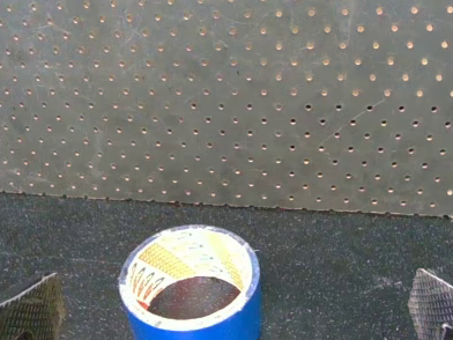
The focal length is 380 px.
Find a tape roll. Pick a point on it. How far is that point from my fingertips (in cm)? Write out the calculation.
Where the fingertips would meet: at (238, 277), depth ≈ 9.9 cm
Tape roll: at (188, 253), depth ≈ 28.8 cm
Ahead = object depth - fingertip depth = 28.8 - 9.9 = 18.9 cm
Right of the fingertips ≈ -3.7 cm
Down from the fingertips ≈ 4.0 cm
Total distance = √(ahead² + right² + down²) = √(18.9² + (-3.7)² + 4.0²) = 19.7 cm
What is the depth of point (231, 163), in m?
0.364
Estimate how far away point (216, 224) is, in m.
0.361
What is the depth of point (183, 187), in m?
0.384
